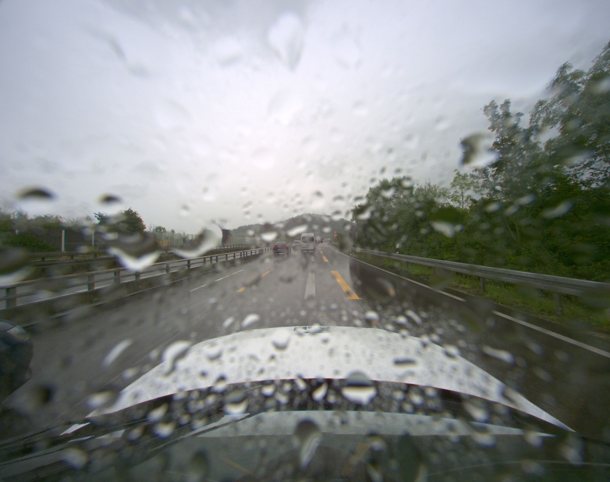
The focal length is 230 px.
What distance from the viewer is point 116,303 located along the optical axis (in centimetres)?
628

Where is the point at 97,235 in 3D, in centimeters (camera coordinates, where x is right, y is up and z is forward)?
(-3511, 67, 3790)

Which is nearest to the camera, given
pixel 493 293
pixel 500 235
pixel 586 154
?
pixel 493 293

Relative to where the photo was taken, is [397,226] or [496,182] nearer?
[496,182]

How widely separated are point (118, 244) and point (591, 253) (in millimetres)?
55698

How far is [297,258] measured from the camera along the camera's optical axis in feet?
94.9

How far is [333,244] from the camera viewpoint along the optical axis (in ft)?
207

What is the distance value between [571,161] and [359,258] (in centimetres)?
1493

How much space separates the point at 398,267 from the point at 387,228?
13.2m

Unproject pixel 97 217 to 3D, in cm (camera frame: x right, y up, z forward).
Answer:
(-4273, 446, 4598)

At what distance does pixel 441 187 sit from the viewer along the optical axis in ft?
52.6

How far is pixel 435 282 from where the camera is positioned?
854cm

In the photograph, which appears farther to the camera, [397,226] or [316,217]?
[316,217]

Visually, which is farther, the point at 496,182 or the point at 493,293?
the point at 496,182

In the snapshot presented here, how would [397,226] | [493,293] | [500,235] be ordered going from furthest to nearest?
[397,226], [500,235], [493,293]

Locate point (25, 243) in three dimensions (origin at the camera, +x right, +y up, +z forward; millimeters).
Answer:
(-36968, -546, 29771)

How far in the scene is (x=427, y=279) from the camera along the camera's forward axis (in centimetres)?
916

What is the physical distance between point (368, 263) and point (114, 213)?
177ft

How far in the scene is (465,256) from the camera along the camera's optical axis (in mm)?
12468

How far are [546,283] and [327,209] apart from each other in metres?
49.7

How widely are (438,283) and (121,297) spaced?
10.0 m

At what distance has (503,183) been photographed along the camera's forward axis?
382 inches

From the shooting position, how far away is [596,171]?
728 centimetres
